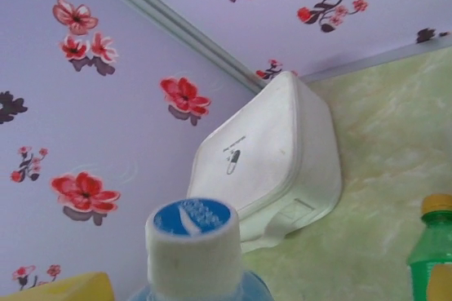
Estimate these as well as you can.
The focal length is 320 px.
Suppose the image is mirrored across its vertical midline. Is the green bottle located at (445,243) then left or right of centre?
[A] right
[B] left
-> [B] left
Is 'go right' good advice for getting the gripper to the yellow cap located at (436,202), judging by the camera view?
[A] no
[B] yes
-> [B] yes
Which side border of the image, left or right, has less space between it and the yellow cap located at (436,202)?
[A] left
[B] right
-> [B] right
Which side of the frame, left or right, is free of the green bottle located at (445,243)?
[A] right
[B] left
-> [B] left
